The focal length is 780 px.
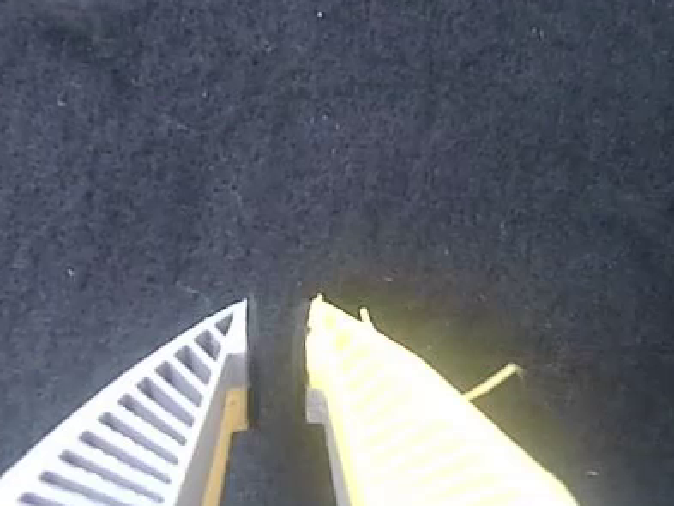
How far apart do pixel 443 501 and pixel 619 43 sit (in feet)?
0.320

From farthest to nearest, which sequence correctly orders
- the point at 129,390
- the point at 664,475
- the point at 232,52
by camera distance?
the point at 232,52
the point at 664,475
the point at 129,390

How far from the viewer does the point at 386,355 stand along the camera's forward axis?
112 mm

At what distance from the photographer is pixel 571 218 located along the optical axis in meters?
0.139

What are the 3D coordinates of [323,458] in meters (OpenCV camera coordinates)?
(-0.002, 0.035, 0.134)

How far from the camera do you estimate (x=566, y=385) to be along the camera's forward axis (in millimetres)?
134

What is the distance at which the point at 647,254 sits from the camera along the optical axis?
13.7 centimetres

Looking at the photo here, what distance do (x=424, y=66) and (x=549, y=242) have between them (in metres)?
0.041

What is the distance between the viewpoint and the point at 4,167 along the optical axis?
0.149 meters

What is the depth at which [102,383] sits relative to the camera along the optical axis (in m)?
0.140

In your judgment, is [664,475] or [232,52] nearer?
[664,475]

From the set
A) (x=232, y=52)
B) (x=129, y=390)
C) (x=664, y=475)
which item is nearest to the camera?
(x=129, y=390)

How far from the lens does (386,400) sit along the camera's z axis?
104 mm

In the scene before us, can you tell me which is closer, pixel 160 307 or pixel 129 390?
pixel 129 390

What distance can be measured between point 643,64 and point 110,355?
111 mm

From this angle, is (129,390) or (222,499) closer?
(129,390)

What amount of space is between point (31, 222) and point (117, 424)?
62 mm

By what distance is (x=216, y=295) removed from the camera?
0.141 m

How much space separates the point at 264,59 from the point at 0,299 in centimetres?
6.6

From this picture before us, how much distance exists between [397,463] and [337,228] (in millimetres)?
57

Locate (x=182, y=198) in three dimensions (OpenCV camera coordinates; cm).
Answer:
(-2.9, -1.0, 14.5)

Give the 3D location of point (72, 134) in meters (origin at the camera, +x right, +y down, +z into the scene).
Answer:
(-0.051, -0.023, 0.150)

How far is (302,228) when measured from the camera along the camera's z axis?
0.143 m
